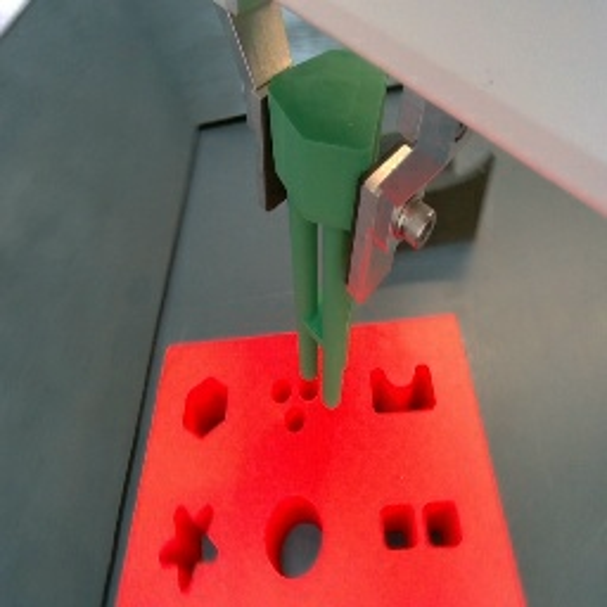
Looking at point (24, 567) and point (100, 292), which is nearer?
point (24, 567)

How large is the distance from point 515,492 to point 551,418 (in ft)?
0.184

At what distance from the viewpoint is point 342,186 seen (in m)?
0.120

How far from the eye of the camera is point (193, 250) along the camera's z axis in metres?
0.428

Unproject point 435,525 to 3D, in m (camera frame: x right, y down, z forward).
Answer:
(0.089, 0.105, 0.236)

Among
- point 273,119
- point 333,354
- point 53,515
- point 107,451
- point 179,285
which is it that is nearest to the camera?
point 273,119

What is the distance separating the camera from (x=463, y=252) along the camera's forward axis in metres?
0.369

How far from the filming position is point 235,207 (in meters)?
0.452

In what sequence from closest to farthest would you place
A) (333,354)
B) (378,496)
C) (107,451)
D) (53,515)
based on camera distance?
(333,354) → (378,496) → (53,515) → (107,451)

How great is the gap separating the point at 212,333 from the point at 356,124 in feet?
0.905

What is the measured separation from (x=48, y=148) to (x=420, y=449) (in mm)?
393

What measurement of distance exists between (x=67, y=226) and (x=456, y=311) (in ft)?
1.205

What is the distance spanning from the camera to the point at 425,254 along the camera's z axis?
0.375m

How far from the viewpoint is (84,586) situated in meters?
0.260

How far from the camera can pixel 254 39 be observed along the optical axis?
0.398 feet

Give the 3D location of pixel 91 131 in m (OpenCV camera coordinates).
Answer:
(-0.225, -0.144, 0.403)

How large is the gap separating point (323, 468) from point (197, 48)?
1.576 ft

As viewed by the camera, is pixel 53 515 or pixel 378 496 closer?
pixel 378 496

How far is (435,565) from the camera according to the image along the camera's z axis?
206mm

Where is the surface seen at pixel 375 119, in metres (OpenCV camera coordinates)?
(0.026, -0.046, 0.122)

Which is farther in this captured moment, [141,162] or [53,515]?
[141,162]

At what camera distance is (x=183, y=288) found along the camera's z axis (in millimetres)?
403

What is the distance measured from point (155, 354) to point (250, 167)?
22.4 cm
